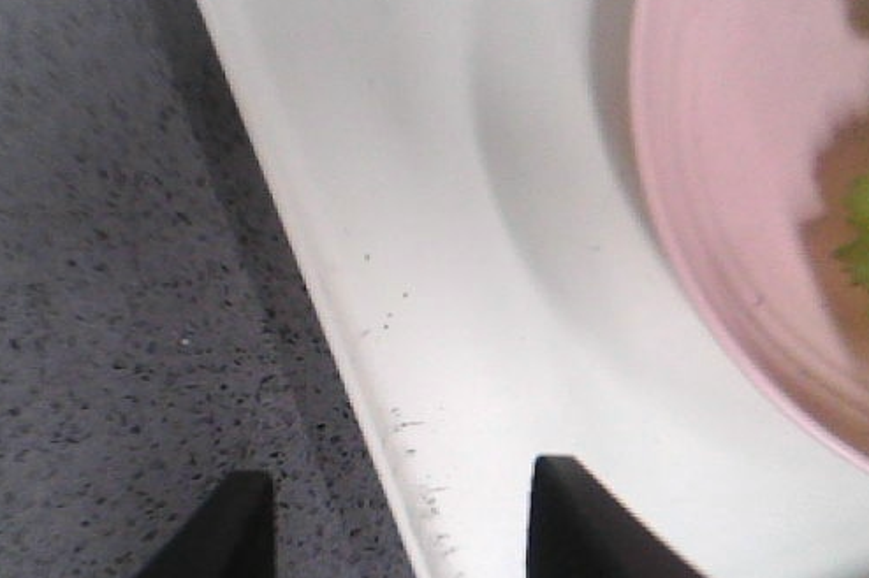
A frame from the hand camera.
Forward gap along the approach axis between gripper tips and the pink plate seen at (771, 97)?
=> 11.2 centimetres
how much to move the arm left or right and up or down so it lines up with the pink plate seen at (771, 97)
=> 9.1 centimetres right, 4.0 centimetres up
